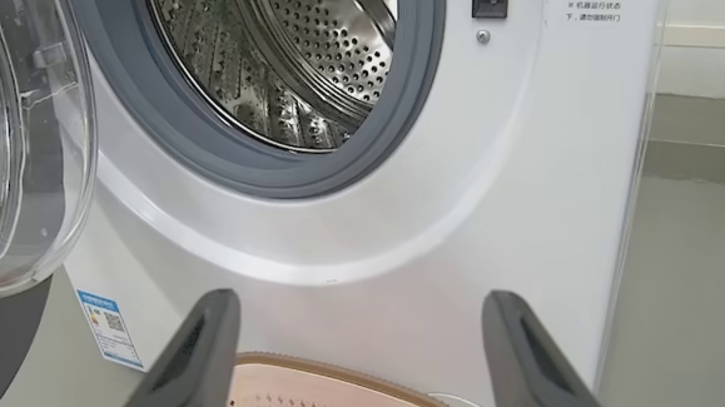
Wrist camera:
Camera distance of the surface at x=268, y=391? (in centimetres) It's about 62.3 centimetres away.
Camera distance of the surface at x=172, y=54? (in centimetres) It's about 63.9 centimetres away.
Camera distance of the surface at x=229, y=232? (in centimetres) It's about 60.5 centimetres away.
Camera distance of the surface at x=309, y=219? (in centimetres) It's about 55.5 centimetres away.
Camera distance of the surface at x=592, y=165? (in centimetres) It's about 40.8 centimetres away.
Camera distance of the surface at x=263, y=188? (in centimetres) It's about 56.5 centimetres away.
